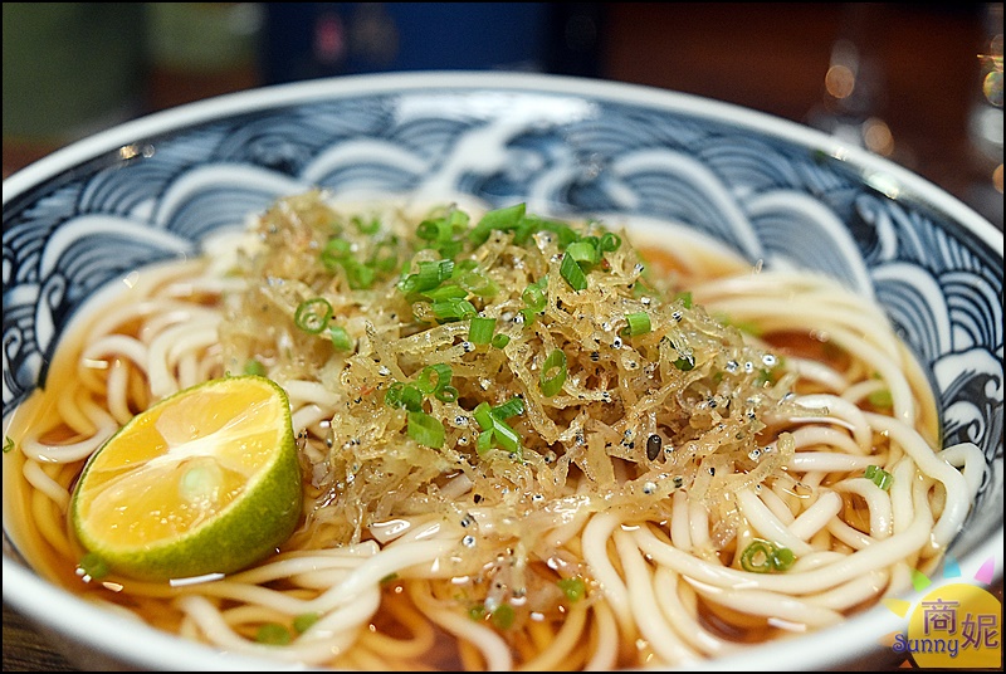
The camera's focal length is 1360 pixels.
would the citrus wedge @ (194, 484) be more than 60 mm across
No

